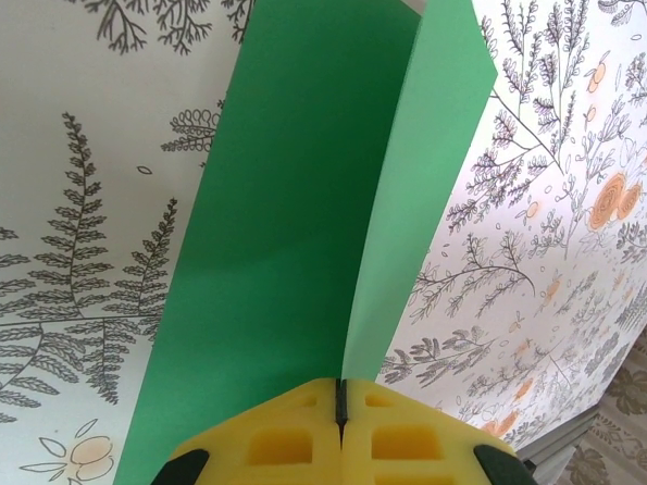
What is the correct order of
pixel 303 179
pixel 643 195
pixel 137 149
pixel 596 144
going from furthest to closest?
1. pixel 643 195
2. pixel 596 144
3. pixel 303 179
4. pixel 137 149

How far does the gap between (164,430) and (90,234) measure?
7.2cm

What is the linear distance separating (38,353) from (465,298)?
17.9cm

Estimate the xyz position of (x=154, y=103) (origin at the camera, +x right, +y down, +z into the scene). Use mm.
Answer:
(-37, -30, 93)

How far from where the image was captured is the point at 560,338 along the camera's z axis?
13.38 inches

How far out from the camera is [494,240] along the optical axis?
0.674 feet

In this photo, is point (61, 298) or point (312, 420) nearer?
point (312, 420)

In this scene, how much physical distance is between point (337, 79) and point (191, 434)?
0.398 feet

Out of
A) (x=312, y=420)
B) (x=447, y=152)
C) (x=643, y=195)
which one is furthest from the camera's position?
(x=643, y=195)

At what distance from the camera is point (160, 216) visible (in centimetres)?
10.4

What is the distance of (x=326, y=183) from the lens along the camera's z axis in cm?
12.8

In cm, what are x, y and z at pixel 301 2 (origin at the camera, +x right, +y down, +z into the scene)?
(-0.5, -5.7, 10.1)

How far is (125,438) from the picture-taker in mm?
127

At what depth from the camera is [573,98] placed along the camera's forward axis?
0.628 ft

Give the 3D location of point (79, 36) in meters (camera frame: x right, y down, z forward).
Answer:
(-0.046, -0.039, 0.080)

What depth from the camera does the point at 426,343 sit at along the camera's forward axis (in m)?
0.21

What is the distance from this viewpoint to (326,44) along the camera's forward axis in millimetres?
109

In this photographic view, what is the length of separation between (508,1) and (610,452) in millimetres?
677

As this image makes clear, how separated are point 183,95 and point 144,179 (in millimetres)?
21

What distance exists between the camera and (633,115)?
0.24 meters

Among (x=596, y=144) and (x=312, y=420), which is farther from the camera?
(x=596, y=144)

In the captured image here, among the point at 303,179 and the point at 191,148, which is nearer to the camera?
the point at 191,148

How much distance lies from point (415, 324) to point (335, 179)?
0.10 metres
